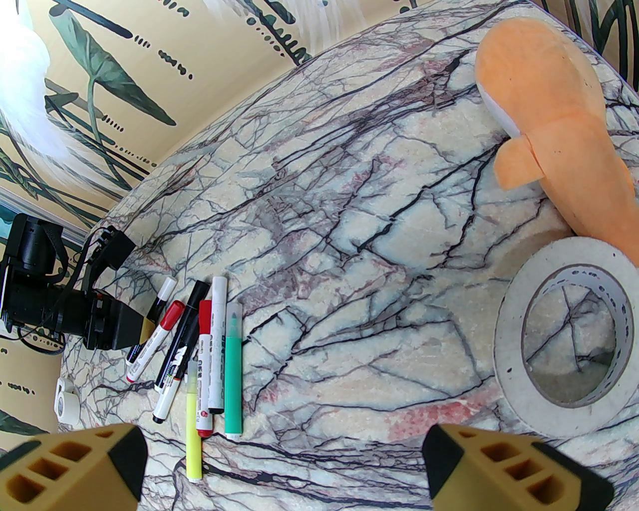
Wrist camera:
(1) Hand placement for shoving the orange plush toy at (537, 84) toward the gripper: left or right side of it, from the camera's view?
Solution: right
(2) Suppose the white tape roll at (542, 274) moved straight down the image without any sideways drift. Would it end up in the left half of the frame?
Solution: no
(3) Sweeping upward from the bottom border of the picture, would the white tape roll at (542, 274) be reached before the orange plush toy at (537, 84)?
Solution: yes
